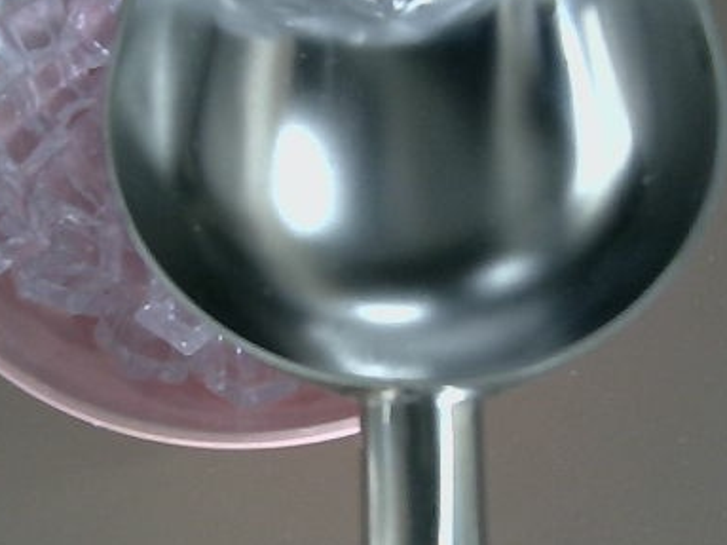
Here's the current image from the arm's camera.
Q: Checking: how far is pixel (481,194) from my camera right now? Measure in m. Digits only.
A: 0.142
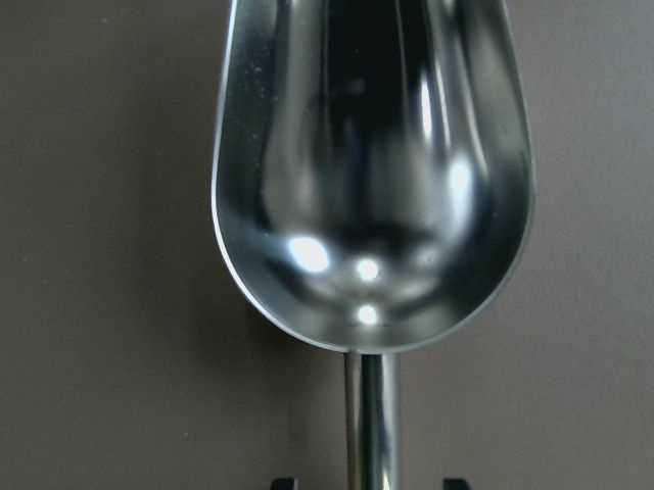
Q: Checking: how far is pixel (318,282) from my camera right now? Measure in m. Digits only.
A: 0.139
